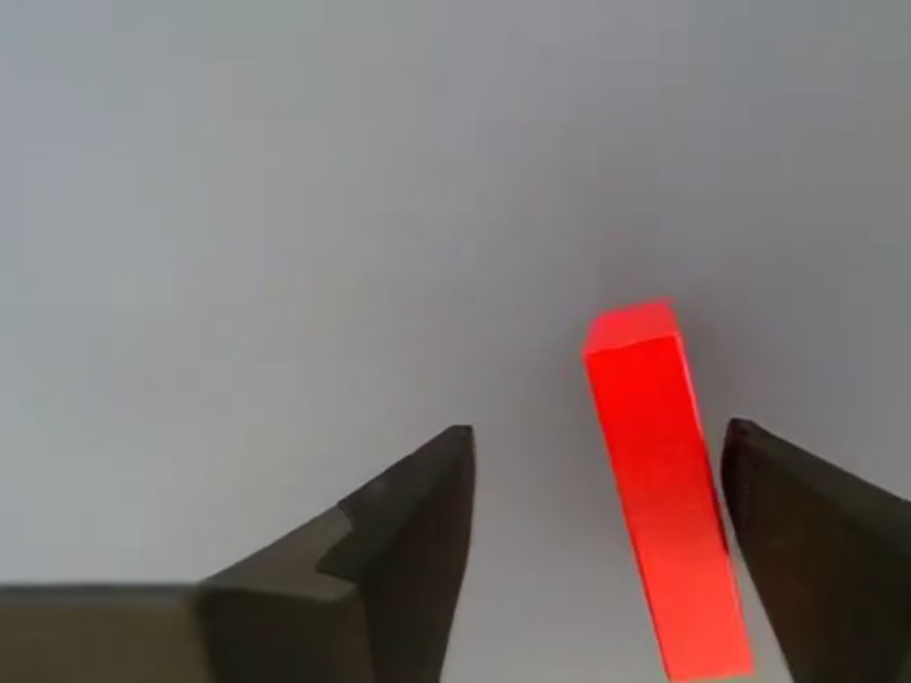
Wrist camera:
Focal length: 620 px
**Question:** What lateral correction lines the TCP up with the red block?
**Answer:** right 0.9 centimetres

